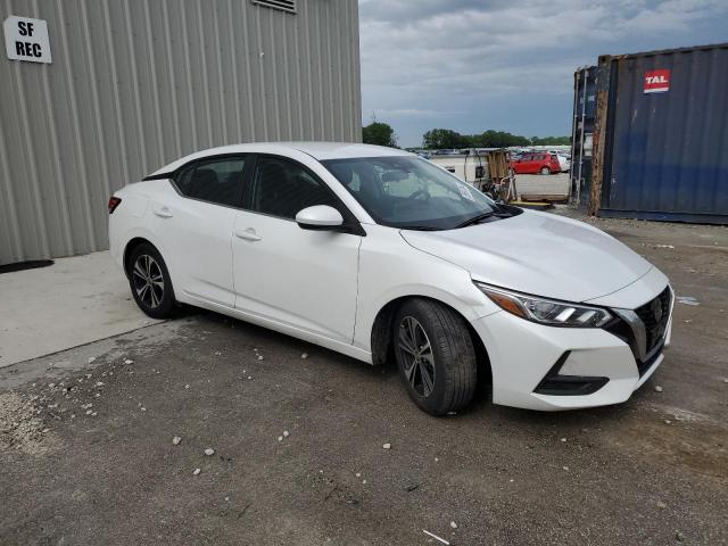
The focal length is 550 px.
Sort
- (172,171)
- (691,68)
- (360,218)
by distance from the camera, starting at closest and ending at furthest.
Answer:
(360,218), (172,171), (691,68)

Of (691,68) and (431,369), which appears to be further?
(691,68)

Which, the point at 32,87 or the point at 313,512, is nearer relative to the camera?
the point at 313,512

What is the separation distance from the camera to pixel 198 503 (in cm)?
243

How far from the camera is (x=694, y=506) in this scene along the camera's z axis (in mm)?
2316

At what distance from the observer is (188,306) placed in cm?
502

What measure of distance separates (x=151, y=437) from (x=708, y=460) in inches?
111

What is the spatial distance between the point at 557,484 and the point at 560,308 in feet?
2.62

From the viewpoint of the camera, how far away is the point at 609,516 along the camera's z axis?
7.48 feet

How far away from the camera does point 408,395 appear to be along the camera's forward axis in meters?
3.28

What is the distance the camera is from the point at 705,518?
2.25 m

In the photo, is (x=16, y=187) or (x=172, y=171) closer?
(x=172, y=171)

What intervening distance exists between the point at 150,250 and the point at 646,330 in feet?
12.2

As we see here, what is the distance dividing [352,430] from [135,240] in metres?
2.80

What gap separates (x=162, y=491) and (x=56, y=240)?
18.9 ft

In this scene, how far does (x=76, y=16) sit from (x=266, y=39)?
3209mm

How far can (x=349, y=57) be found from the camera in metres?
11.1

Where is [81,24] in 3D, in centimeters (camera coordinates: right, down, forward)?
(-361, -317, 704)

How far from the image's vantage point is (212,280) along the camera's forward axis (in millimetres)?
4145

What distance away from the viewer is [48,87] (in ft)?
22.6

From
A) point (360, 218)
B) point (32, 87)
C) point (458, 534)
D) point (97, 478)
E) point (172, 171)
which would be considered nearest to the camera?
point (458, 534)

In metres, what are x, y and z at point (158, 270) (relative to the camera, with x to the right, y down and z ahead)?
(-1.71, -0.02, 4.59)

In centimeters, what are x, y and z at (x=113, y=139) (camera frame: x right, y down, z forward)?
(-345, -184, 758)
